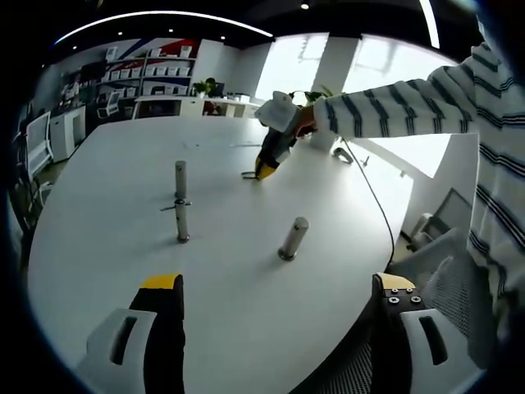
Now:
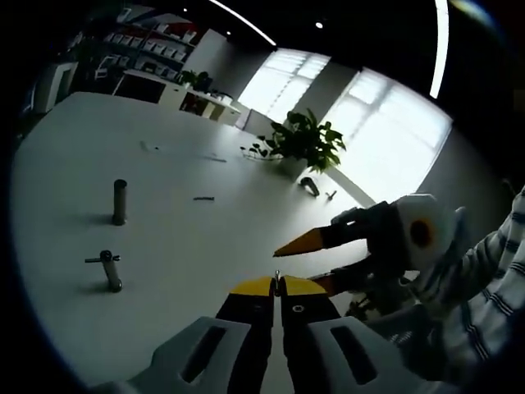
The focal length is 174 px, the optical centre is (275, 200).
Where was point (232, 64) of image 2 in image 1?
[238, 64]
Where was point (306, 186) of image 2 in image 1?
[340, 156]
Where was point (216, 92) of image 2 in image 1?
[232, 94]
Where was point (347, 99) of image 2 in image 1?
[358, 69]
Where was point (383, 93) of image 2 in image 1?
[390, 55]
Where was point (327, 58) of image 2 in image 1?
[326, 35]
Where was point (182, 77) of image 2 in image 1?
[194, 89]
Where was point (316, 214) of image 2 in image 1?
[354, 176]
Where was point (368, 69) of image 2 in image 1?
[367, 35]
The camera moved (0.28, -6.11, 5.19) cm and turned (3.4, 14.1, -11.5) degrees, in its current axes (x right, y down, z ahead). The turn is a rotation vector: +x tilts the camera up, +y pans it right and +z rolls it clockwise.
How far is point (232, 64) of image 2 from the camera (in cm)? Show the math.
Same point in image 1: (238, 64)
Lens distortion: too large to triangulate
Estimated depth: about 380.3 cm
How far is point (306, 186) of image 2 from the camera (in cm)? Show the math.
Same point in image 1: (340, 156)
Lens distortion: too large to triangulate
Estimated depth: about 92.9 cm
